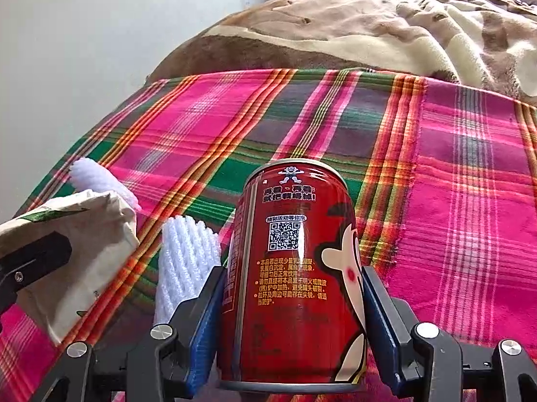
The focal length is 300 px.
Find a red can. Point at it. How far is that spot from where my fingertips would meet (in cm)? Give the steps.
Where the fingertips would meet: at (291, 282), depth ≈ 12.9 cm
Red can: at (292, 306), depth ≈ 7.9 cm
Forward = object depth - fingertip depth = 7.9 - 12.9 = -5.0 cm
Right of the fingertips ≈ 0.0 cm
Down from the fingertips ≈ -0.7 cm
Distance = √(forward² + right² + down²) = √((-5.0)² + 0.0² + (-0.7)²) = 5.0 cm
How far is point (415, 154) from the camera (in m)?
0.198
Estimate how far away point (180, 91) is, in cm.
35.2
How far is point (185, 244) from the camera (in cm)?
14.9
